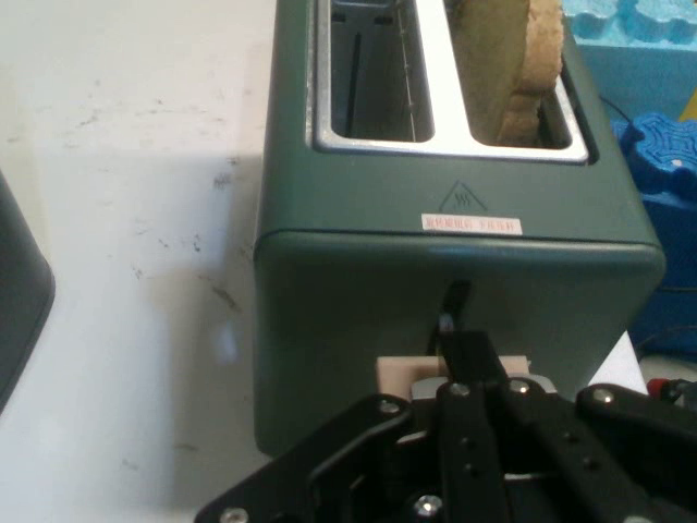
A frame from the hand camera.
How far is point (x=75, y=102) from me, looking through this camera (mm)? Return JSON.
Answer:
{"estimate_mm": 454}
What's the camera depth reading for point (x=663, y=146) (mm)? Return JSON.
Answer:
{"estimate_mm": 827}
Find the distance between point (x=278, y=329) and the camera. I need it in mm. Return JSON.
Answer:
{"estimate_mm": 218}
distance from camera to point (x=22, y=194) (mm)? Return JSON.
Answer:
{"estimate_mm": 397}
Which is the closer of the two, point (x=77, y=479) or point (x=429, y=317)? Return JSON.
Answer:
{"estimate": "point (x=429, y=317)"}
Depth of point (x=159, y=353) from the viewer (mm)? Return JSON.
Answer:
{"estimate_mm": 337}
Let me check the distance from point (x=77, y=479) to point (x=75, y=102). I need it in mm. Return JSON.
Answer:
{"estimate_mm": 269}
